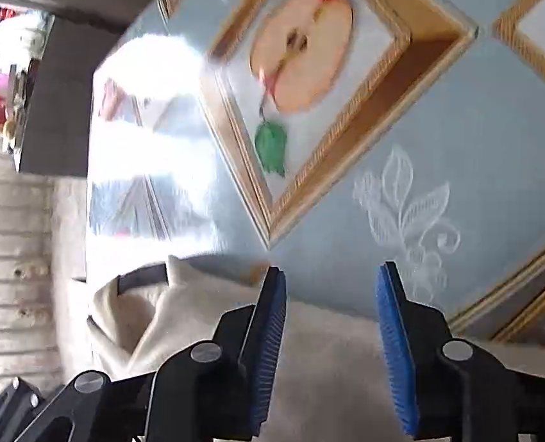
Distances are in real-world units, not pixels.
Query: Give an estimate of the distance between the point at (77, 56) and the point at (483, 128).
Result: 1.385 metres
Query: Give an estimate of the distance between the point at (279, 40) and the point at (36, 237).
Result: 2.545 metres
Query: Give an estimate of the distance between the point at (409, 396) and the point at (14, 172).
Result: 2.630 metres
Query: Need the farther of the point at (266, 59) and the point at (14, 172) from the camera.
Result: The point at (14, 172)
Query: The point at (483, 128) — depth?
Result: 0.118 metres
